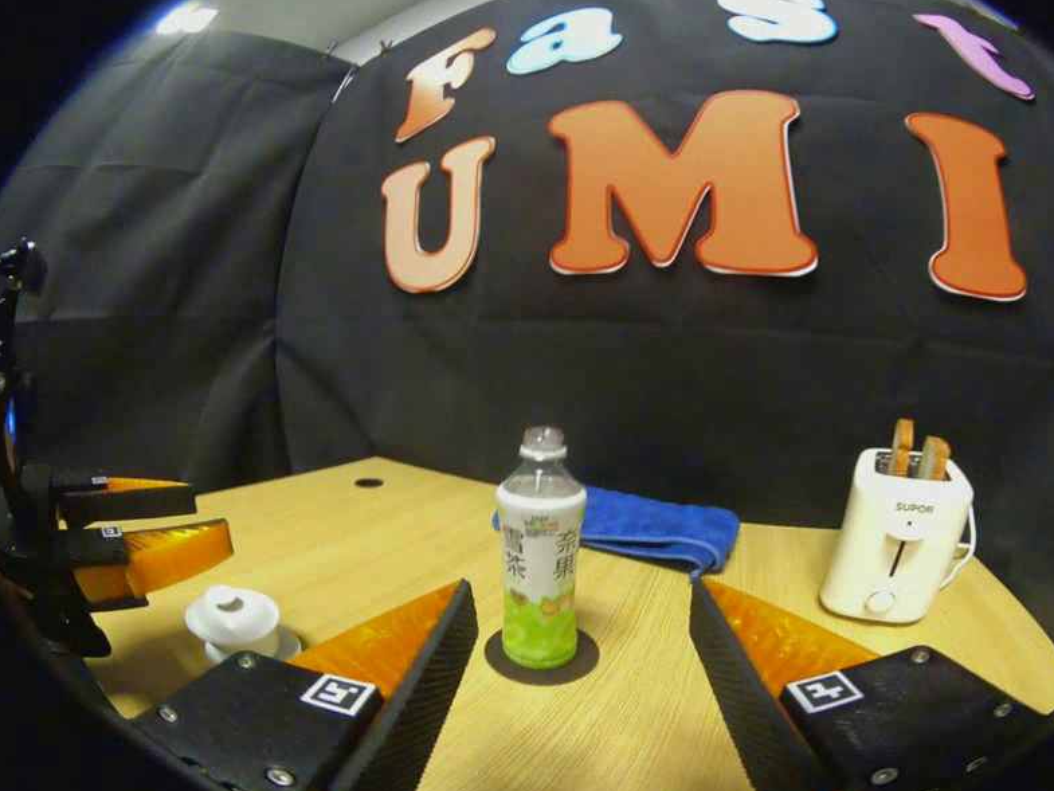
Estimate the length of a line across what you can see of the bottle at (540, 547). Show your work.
True size ≈ 4.9 cm
Edges: (502, 547), (579, 547)
Size in the image = 579 - 502 = 77 px
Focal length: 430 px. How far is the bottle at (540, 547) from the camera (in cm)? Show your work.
Depth = focal length · true size / size in the image = 430 · 4.9 / 77 = 27.4 cm
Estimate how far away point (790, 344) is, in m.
0.53
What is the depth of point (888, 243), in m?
0.45
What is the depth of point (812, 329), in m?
0.51
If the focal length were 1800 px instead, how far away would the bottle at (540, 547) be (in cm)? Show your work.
Depth = focal length · true size / size in the image = 1800 · 4.9 / 77 = 114.5 cm
